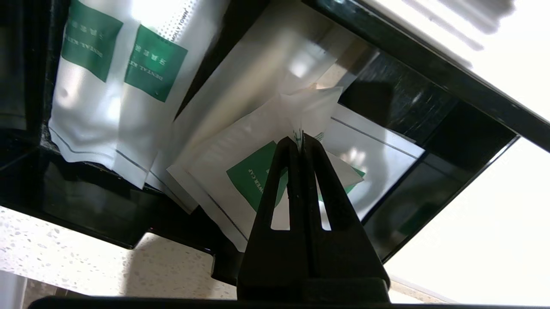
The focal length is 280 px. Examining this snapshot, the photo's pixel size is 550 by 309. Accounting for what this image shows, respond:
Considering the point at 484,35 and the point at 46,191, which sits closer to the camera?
the point at 484,35

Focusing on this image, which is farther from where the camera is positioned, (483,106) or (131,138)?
(131,138)

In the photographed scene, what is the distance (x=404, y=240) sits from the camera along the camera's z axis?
14.7 centimetres

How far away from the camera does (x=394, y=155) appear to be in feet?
0.501

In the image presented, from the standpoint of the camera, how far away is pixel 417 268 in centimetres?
23.4

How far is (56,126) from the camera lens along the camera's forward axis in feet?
0.478

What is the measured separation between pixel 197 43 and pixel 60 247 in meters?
0.199

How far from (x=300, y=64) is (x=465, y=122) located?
0.276 ft

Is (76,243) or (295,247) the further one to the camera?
(76,243)

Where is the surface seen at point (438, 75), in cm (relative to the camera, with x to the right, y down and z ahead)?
(5.0, -2.5, 8.5)

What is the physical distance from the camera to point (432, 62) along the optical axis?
0.273ft

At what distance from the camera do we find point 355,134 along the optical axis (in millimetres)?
148

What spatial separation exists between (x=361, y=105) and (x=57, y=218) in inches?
6.27

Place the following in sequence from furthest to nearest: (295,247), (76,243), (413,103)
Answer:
(76,243) > (413,103) > (295,247)

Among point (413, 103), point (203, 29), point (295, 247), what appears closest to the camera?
point (295, 247)

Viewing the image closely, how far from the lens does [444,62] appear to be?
0.083 metres

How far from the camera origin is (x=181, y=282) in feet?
0.765

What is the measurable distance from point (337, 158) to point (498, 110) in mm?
74

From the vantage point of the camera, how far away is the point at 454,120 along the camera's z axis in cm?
13.7

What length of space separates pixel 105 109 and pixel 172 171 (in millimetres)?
43

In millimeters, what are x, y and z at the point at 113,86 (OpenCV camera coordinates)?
(-73, -33, 126)

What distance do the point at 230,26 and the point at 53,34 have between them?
0.274 feet

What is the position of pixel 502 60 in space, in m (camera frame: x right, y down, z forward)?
(0.072, -0.031, 0.088)
